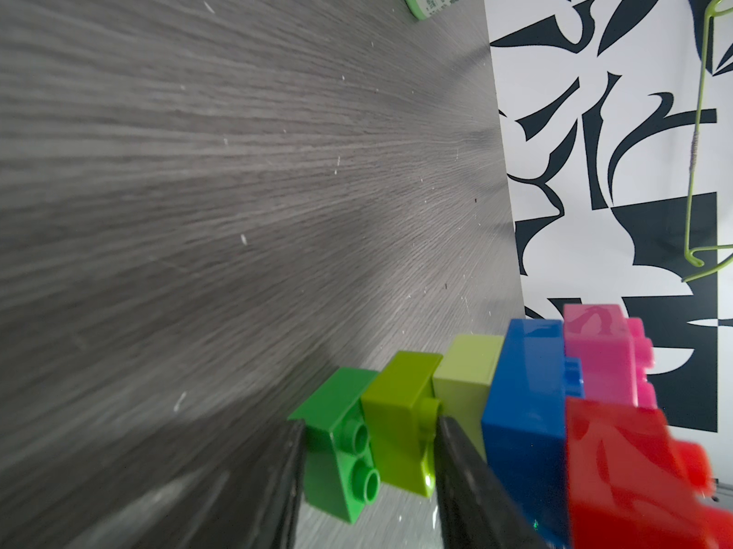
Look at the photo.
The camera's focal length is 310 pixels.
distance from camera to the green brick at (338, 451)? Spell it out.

eight centimetres

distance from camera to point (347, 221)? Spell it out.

eleven centimetres

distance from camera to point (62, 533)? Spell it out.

five centimetres

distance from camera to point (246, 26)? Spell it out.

eight centimetres

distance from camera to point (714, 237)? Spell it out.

forty-nine centimetres

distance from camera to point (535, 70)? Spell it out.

fifty-four centimetres

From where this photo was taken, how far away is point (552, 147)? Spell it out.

fifty-six centimetres

